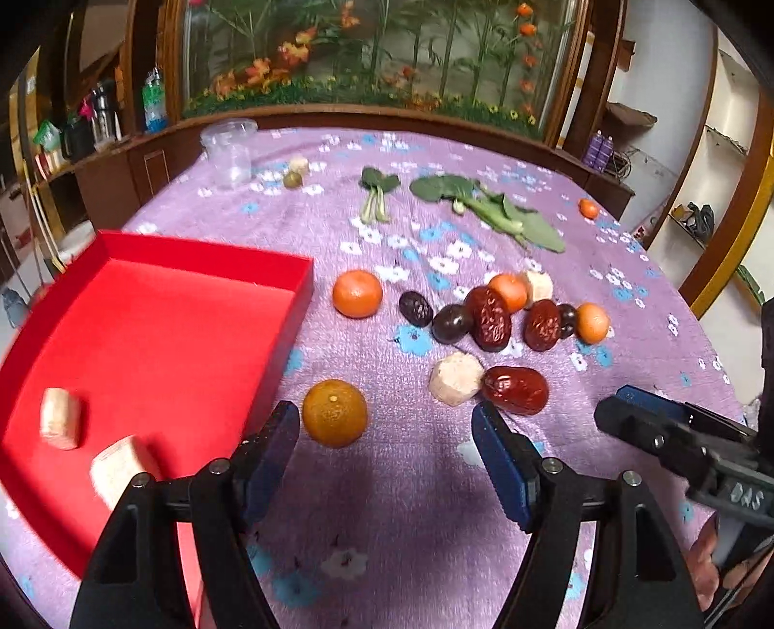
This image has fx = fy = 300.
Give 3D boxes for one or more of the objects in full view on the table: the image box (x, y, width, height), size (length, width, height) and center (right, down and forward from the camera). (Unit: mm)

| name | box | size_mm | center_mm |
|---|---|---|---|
| black olive | [432, 304, 42, 40] | [24, 20, 22] | [43, 9, 195] |
| red dried date | [464, 286, 47, 66] | [44, 25, 26] | [70, 5, 201] |
| orange citrus fruit | [332, 270, 51, 49] | [32, 24, 24] | [-20, -12, 201] |

